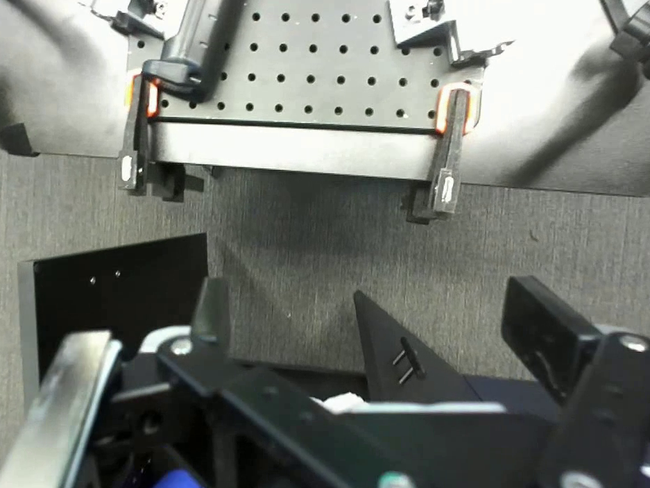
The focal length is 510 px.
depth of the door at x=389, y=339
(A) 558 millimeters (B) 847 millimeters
(B) 847 millimeters
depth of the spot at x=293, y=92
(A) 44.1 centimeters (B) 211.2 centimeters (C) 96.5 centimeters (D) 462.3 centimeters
(A) 44.1 centimeters
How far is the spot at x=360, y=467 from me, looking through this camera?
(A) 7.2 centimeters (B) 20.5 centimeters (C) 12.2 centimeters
(A) 7.2 centimeters
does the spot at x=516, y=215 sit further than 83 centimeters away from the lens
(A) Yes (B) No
(A) Yes
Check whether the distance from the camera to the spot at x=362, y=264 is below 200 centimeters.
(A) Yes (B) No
(A) Yes
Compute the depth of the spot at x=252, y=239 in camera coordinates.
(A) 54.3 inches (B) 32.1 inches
(A) 54.3 inches
